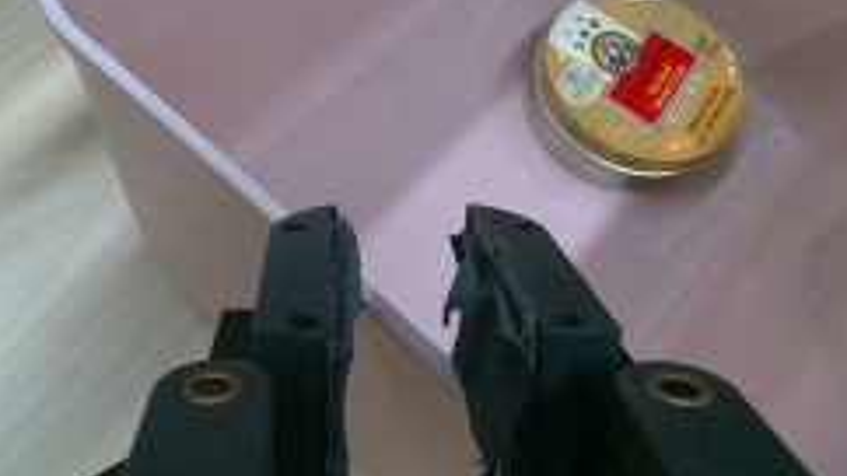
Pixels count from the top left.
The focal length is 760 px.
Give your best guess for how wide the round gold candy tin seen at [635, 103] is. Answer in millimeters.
approximately 67 mm
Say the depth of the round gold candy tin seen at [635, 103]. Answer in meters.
approximately 0.252 m
